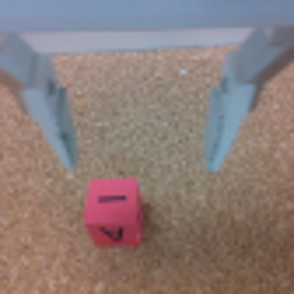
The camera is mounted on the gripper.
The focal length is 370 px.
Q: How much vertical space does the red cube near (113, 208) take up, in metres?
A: 0.034 m
